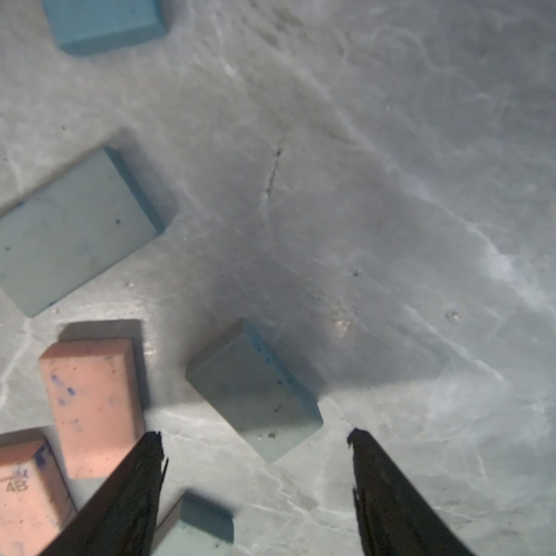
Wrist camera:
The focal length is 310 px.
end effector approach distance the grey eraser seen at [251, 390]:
0.5 inches
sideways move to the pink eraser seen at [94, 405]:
2.0 inches left
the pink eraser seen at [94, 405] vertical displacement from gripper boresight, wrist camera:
0.4 inches up
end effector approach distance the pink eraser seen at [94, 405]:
0.3 inches
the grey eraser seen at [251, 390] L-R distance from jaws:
0.1 inches left
